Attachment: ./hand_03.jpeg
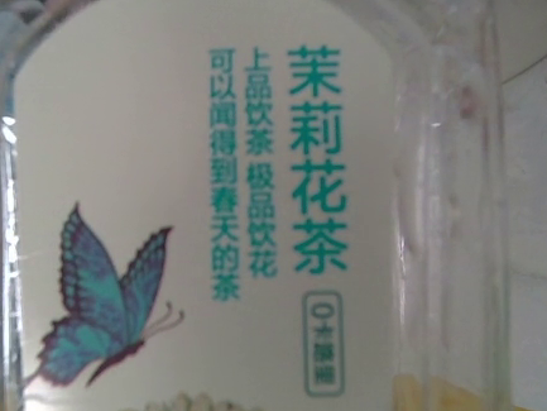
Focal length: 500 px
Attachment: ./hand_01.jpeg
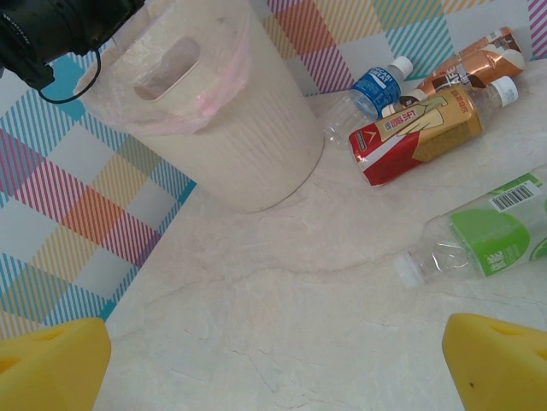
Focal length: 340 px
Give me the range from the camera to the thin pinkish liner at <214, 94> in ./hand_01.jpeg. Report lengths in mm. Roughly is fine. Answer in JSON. {"value_mm": 389}
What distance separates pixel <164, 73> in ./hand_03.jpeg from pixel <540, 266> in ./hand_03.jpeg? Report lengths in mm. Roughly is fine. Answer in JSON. {"value_mm": 307}
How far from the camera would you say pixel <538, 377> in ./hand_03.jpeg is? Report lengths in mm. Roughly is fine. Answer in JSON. {"value_mm": 271}
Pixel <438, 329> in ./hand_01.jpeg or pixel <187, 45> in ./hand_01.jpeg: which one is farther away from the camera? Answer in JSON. {"value": "pixel <187, 45> in ./hand_01.jpeg"}
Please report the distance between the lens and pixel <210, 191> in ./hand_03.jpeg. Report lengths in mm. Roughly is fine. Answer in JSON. {"value_mm": 53}
